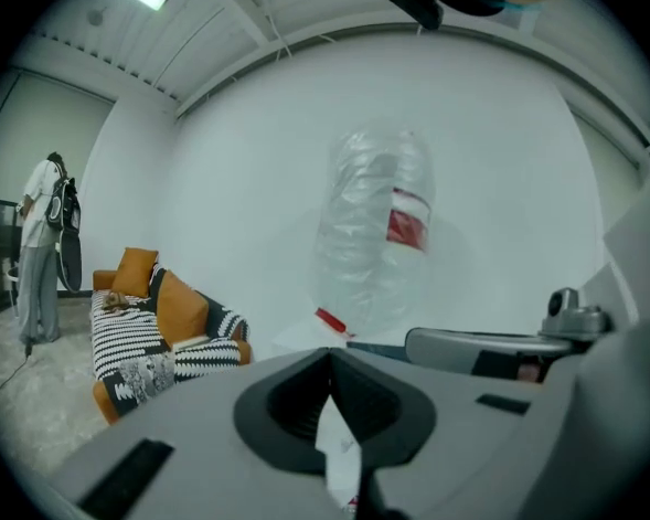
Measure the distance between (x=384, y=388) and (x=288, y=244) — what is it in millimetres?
675

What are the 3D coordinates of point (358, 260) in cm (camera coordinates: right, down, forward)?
(5.9, 0.0, 29.4)

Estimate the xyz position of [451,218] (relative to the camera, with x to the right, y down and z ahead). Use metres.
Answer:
(0.426, -0.146, 0.469)

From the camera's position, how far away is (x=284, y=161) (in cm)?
74.9

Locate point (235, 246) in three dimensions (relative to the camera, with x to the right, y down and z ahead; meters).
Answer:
(-0.472, -0.072, 0.825)

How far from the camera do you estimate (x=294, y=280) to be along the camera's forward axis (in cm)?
67.5

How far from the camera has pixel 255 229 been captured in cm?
77.9

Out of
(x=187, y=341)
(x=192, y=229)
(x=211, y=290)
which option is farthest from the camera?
(x=192, y=229)

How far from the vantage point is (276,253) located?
718mm

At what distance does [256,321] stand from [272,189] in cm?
64.1

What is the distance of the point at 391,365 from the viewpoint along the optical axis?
0.240ft

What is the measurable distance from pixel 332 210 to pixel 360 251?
10.4 cm

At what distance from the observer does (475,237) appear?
0.43 m

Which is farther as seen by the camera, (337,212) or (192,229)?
(192,229)

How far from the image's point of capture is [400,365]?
0.07m

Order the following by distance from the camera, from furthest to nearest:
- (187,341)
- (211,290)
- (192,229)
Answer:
(192,229)
(211,290)
(187,341)

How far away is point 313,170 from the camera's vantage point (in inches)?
26.81

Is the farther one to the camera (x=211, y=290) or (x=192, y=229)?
(x=192, y=229)

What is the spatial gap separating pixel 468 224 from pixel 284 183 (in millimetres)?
768

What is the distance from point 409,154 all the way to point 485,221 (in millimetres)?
408

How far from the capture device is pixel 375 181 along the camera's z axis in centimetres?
28.6

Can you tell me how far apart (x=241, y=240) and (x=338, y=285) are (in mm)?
695

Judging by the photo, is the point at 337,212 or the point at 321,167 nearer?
the point at 337,212
